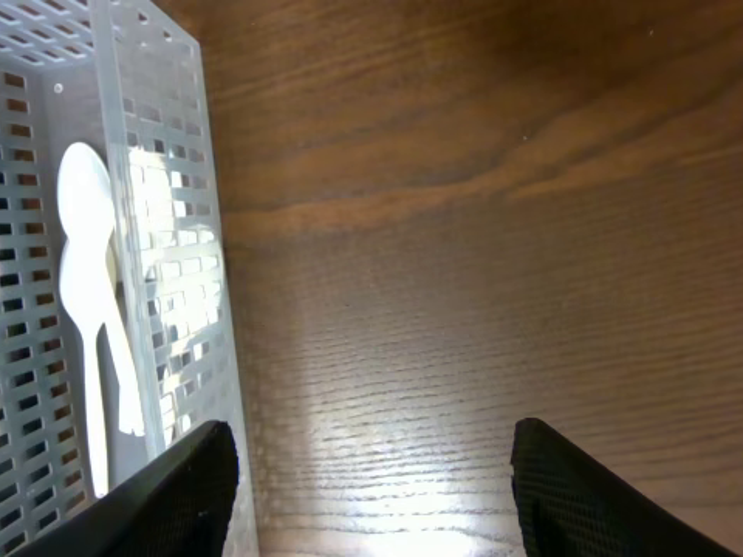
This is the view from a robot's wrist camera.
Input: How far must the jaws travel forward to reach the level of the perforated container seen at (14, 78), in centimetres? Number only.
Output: 22.9
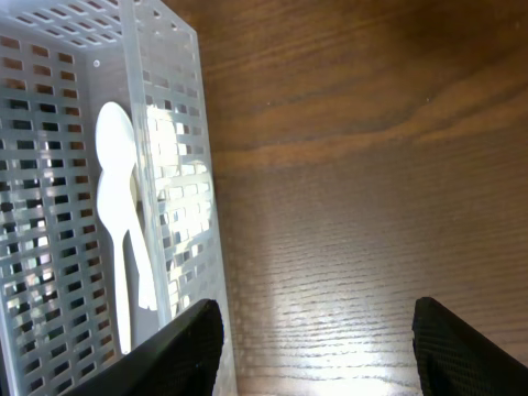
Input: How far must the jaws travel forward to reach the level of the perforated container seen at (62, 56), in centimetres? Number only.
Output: 23.1
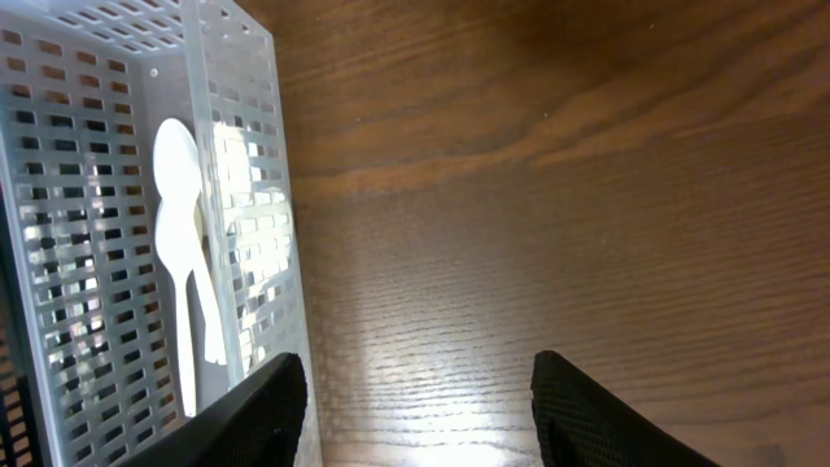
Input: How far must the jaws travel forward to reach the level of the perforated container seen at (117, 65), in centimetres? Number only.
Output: 23.3
